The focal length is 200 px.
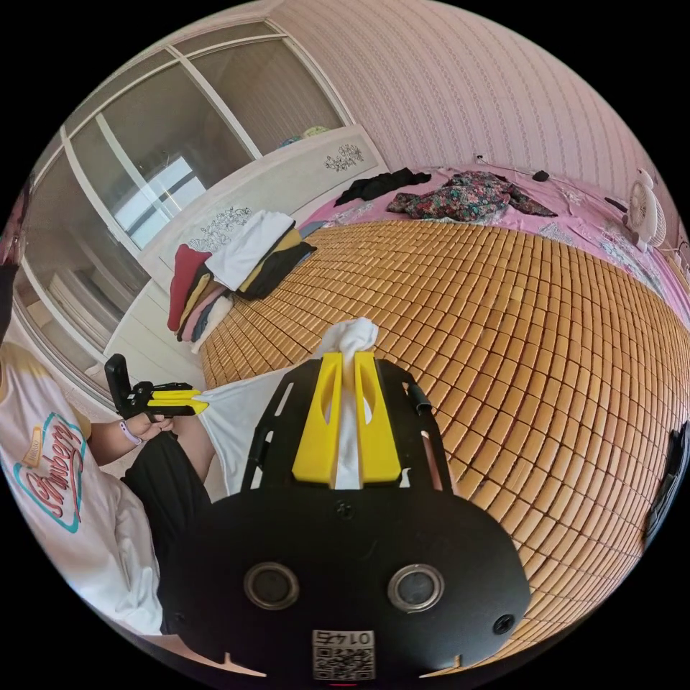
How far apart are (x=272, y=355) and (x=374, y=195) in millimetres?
1091

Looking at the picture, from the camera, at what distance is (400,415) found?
0.076 m

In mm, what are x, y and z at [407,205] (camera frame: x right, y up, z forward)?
(229, 520, 593)

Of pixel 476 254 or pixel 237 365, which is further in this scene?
pixel 237 365

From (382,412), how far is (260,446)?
49mm

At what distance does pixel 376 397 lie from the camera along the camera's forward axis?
8.4cm

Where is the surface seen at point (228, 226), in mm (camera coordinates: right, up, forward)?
(-647, 699, 901)

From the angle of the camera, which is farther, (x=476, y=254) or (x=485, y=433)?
(x=476, y=254)

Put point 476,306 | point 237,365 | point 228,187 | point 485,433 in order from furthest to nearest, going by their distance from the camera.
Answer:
1. point 228,187
2. point 237,365
3. point 476,306
4. point 485,433

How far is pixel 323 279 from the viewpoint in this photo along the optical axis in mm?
571

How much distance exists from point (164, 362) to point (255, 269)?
103.7cm

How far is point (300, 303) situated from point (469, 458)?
52.1 cm

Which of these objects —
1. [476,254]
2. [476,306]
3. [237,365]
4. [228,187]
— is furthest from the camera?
[228,187]

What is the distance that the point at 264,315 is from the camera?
0.600m

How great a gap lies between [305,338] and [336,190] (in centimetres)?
130.6

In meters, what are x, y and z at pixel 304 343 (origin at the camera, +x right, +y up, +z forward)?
(-0.085, 0.015, 0.436)

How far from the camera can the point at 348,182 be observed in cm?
117.6

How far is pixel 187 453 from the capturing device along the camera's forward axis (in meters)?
0.396

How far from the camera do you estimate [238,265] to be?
0.582 metres

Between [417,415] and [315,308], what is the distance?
45.8 cm

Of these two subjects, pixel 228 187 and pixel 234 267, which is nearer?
pixel 234 267

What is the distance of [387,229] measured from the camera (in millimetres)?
612

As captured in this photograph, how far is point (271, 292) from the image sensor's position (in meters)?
0.692
